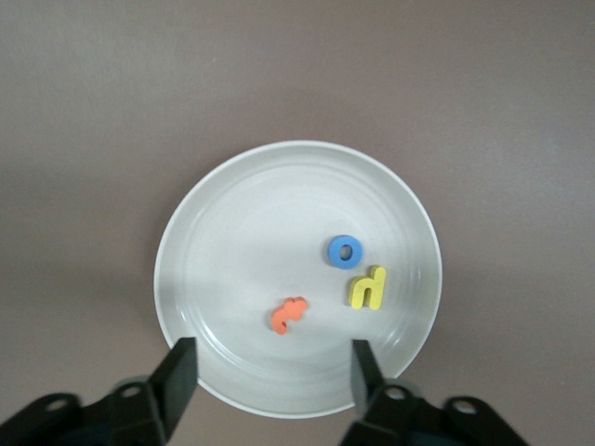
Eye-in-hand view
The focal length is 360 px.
> How far from the spot at pixel (297,45) is the beige plate at (232,223)? Report lengths in centimetres. Tell me briefly.
Straight line: 13.1 centimetres.
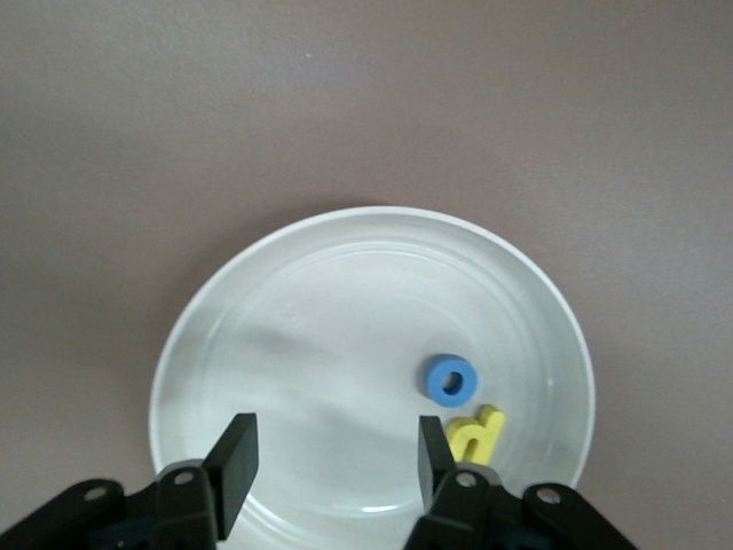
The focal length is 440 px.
> How far from the beige plate at (253,332) is the spot at pixel (212,219)? Report lengths in centimetres. Tell me briefly.
Straight line: 5.5 centimetres.
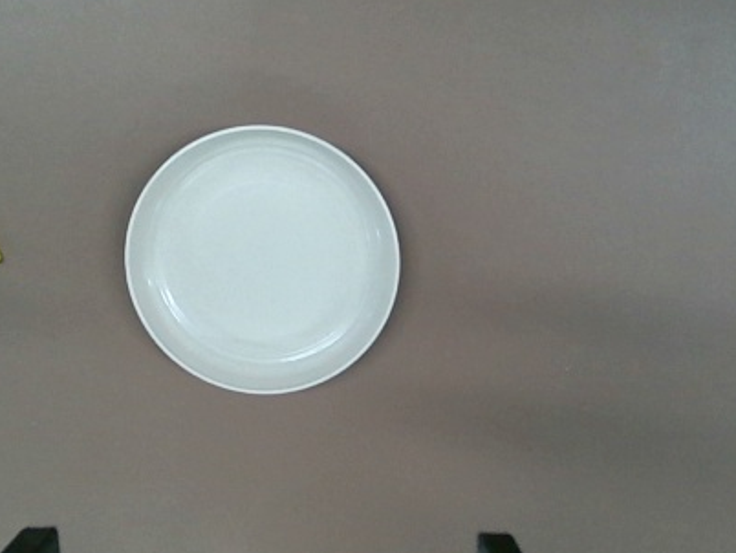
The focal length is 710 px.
> How far from the beige plate at (262,259) is the spot at pixel (6,167)? Report lengths in centimetres. Tell me briefly.
Straight line: 20.2 centimetres.
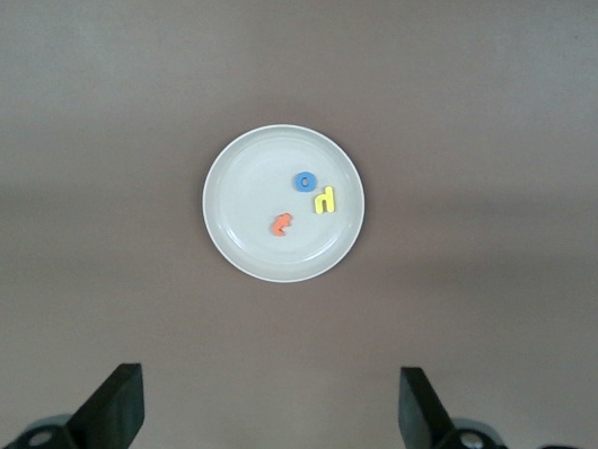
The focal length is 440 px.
> How far from the spot at pixel (424,163) is the beige plate at (240,222)? Report lengths in centimetres. Tell me briefly.
Straight line: 24.5 centimetres.
